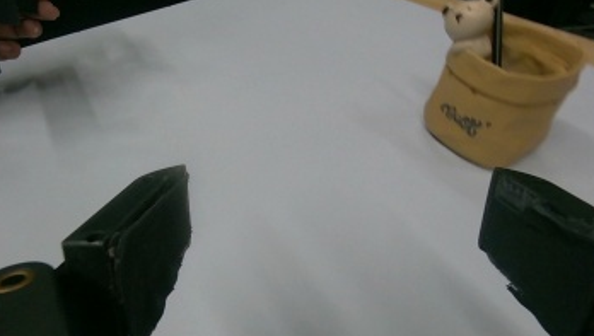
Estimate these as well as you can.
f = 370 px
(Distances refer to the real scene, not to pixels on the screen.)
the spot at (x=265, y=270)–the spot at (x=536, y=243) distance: 16.9 cm
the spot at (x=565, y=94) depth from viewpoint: 22.3 cm
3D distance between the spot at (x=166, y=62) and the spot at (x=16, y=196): 20.5 cm
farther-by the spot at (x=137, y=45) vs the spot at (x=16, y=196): 16.8 cm
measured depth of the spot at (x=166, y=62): 41.4 cm
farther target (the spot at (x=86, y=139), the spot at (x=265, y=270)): the spot at (x=86, y=139)
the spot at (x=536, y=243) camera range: 7.2 cm
